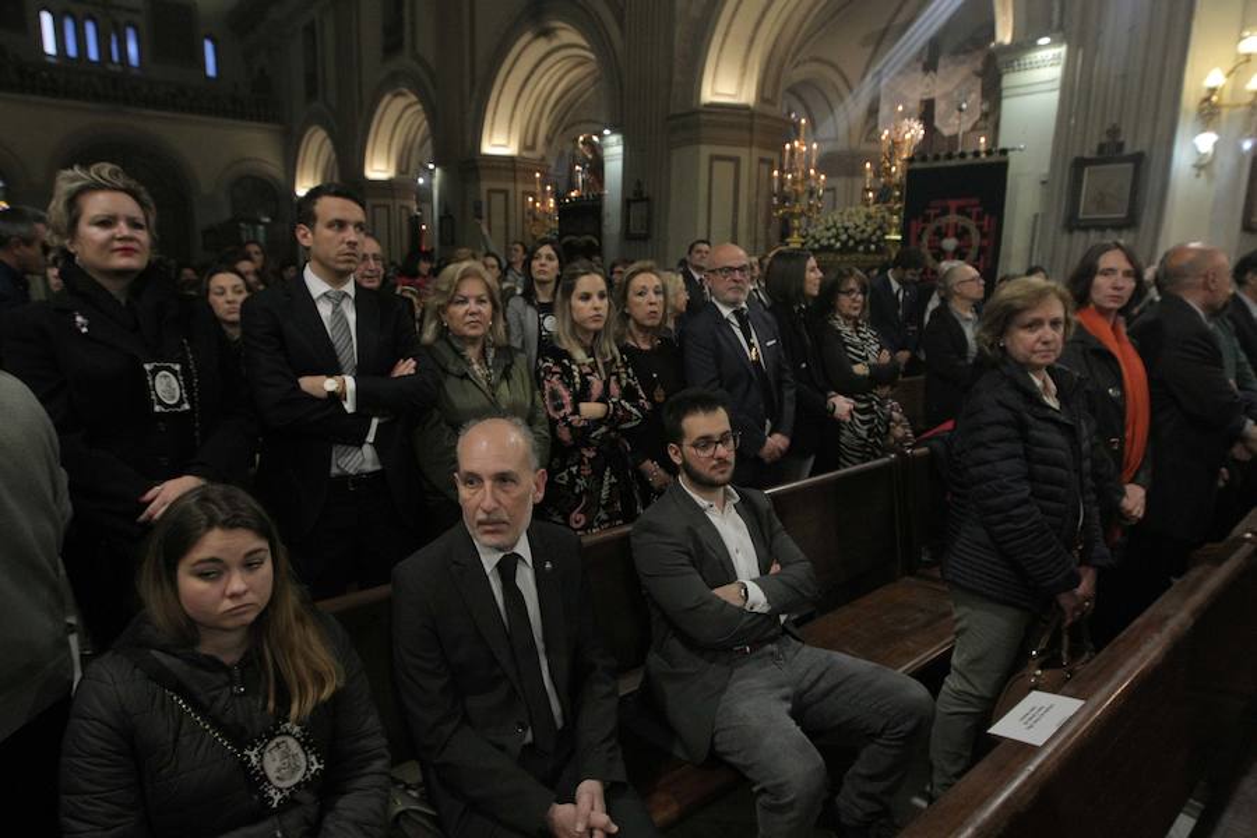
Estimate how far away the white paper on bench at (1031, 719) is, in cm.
163.7
